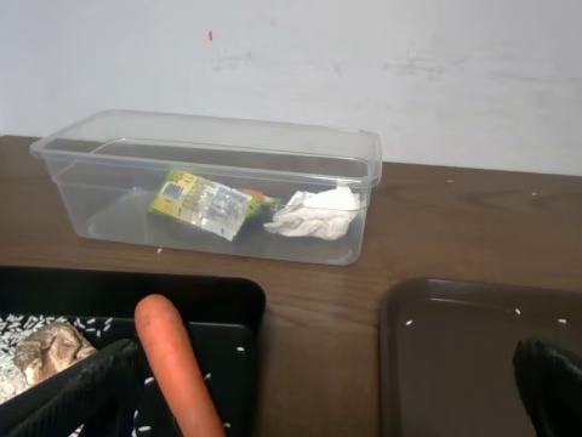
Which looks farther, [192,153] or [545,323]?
[192,153]

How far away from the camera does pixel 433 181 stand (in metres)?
0.555

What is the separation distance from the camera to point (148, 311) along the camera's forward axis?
29.3 cm

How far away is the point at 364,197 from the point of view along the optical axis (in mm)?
342

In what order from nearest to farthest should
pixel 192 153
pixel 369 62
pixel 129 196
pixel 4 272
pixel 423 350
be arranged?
pixel 423 350 → pixel 4 272 → pixel 129 196 → pixel 192 153 → pixel 369 62

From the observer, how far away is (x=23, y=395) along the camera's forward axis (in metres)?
0.069

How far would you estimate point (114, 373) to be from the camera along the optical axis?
0.286 feet

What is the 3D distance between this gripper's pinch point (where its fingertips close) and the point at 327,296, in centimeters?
26.2

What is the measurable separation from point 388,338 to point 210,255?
196 mm

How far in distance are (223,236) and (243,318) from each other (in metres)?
0.098

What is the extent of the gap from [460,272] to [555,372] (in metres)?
0.327

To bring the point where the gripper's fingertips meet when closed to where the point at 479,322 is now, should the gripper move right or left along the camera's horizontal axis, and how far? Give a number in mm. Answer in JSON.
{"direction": "right", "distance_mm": 151}

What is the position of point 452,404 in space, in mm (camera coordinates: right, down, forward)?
(110, 127, 256)

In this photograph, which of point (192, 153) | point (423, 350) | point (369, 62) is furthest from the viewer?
point (369, 62)

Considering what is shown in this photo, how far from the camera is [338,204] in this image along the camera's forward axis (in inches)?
13.68

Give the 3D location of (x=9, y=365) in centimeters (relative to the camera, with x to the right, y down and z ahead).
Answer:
(-19.5, 10.3, 29.3)

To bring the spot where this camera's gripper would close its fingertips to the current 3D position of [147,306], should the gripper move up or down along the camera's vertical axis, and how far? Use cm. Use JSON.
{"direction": "down", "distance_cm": 3.0}

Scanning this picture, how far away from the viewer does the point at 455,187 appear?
537 millimetres

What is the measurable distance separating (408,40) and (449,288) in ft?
1.138

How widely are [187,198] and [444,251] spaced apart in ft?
0.877

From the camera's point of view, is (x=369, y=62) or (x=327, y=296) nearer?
(x=327, y=296)

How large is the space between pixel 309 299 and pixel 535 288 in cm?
20.7

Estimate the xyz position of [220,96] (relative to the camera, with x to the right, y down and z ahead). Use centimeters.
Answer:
(-10.2, -17.8, 58.8)

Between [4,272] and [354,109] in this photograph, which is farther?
[354,109]

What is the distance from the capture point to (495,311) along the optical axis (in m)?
0.328

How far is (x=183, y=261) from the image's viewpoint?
399mm

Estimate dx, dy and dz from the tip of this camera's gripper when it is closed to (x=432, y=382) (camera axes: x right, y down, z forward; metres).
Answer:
(0.092, 0.083, 0.176)
